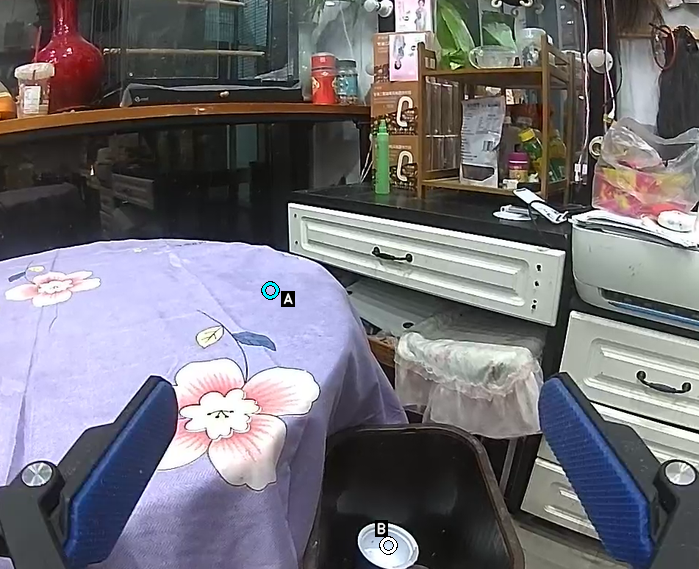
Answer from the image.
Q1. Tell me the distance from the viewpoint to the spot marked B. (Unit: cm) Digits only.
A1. 59.4

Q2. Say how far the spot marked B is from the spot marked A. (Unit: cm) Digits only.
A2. 41.6

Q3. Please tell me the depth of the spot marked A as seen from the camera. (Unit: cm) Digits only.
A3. 60.1

